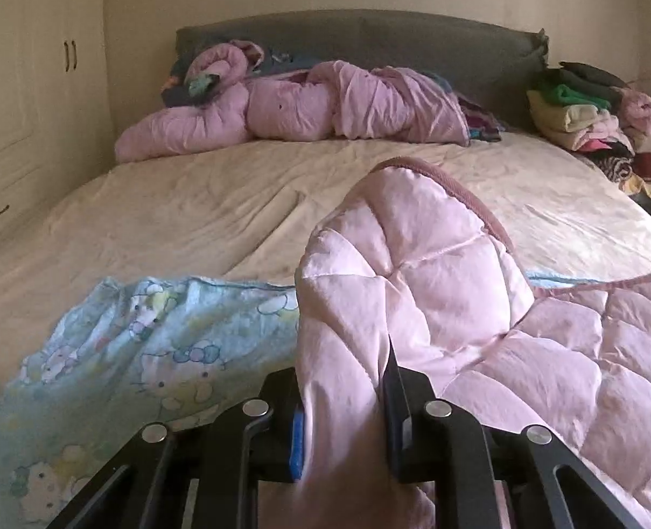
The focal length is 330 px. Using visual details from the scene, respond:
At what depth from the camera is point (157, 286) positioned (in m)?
0.405

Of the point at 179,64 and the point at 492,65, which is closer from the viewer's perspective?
the point at 179,64

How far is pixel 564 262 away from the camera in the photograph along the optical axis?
453mm

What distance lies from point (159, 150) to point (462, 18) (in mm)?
1741

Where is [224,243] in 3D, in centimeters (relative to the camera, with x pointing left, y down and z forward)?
(17.0, -3.5, 53.9)

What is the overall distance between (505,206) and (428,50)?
1.278 metres

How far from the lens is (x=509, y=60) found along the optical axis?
52.87 inches

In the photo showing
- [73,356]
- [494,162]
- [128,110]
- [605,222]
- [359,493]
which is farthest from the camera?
[128,110]

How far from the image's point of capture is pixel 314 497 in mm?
76

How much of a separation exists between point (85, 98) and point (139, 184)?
1593mm

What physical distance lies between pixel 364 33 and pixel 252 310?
1679 millimetres

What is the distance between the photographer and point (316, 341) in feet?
0.343

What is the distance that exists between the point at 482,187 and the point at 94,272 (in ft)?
2.795

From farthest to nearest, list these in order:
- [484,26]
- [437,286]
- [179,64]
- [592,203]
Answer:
[484,26]
[179,64]
[592,203]
[437,286]

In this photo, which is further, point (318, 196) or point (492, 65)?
point (492, 65)

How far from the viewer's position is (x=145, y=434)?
0.209ft

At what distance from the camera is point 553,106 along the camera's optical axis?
1.205m

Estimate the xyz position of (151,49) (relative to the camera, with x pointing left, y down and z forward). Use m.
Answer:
(1.181, -1.419, 1.628)

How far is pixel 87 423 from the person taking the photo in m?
0.241

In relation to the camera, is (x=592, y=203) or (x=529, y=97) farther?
(x=529, y=97)

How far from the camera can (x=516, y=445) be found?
6.1 cm

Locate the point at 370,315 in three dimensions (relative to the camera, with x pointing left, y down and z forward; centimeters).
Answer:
(-1.5, 1.7, 11.1)

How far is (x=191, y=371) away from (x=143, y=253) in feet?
1.039
